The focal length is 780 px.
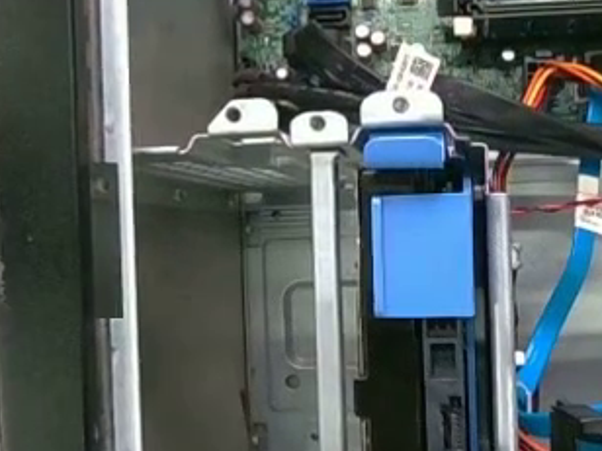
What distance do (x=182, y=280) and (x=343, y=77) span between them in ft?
0.271

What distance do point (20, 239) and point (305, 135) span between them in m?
0.060

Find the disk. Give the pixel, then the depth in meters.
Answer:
[423,246], 0.163 meters

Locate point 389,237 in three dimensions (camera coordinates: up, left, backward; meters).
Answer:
(-0.002, -0.019, -0.164)

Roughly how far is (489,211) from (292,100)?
0.364ft

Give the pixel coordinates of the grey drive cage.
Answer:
(247, 157)

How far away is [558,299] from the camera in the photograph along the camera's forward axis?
0.792 ft

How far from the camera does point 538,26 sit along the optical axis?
276 mm

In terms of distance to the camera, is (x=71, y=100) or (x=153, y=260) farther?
(x=153, y=260)

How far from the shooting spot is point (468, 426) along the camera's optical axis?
0.545 ft

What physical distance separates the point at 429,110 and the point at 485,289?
0.042 metres

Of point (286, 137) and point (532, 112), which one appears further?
point (532, 112)

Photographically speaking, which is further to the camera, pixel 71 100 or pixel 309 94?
pixel 309 94

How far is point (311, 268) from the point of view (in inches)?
12.83

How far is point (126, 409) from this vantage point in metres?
0.166

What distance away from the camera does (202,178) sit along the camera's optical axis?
9.71 inches

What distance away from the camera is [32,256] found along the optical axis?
0.163 m

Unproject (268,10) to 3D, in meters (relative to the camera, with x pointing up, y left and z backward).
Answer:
(0.086, 0.012, -0.315)

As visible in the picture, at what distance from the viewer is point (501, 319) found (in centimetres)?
16.9
